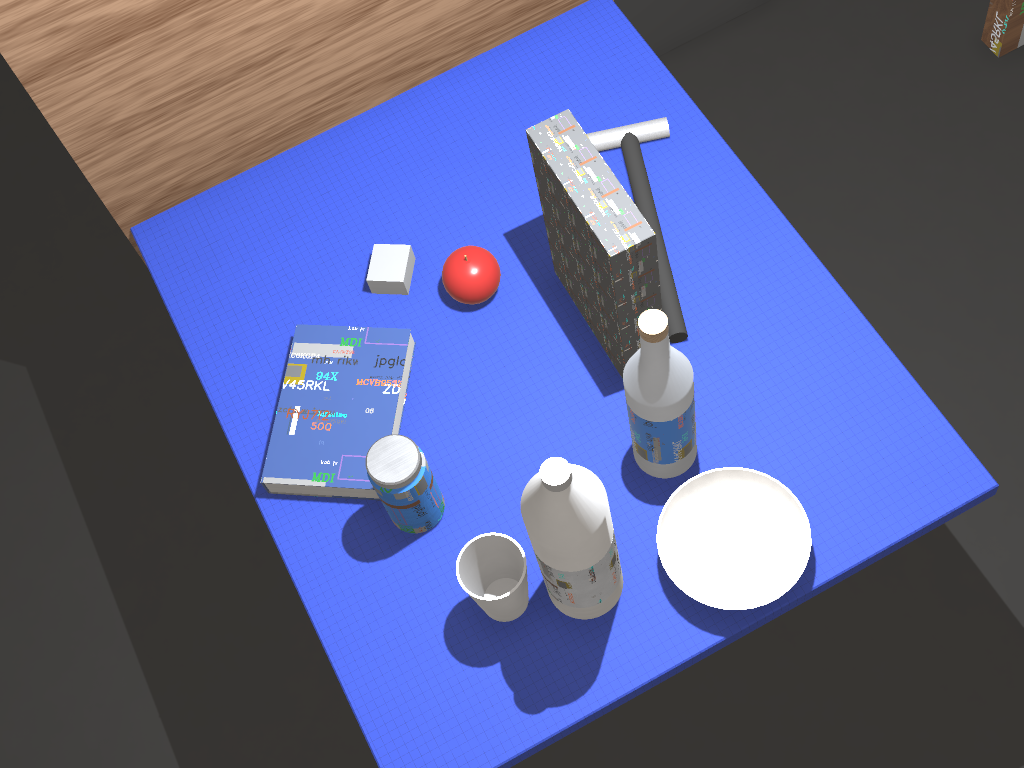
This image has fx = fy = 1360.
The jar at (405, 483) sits 151 centimetres from the camera.
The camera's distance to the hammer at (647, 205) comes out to 177 centimetres.
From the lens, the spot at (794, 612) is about 217 centimetres away.
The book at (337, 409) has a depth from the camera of 168 centimetres.
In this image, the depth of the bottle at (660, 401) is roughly 145 centimetres.
